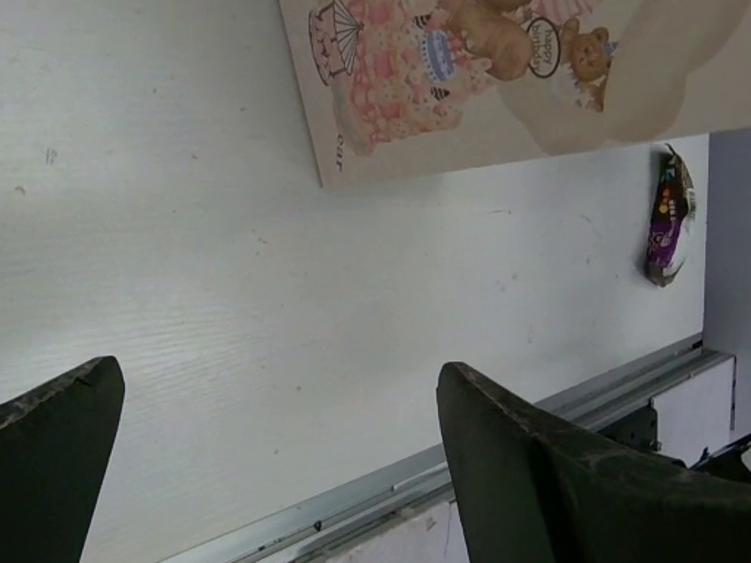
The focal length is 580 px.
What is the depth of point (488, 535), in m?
0.109
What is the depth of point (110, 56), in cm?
25.6
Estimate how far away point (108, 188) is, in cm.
26.2
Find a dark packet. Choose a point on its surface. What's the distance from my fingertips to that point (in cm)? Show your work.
Where the fingertips would meet: pixel (277, 373), depth ≈ 14.9 cm
Dark packet: pixel (665, 215), depth ≈ 52.4 cm
Ahead = object depth - fingertip depth = 52.4 - 14.9 = 37.5 cm
Right of the fingertips ≈ 34.3 cm
Down from the fingertips ≈ -10.2 cm
Total distance = √(ahead² + right² + down²) = √(37.5² + 34.3² + (-10.2)²) = 51.8 cm
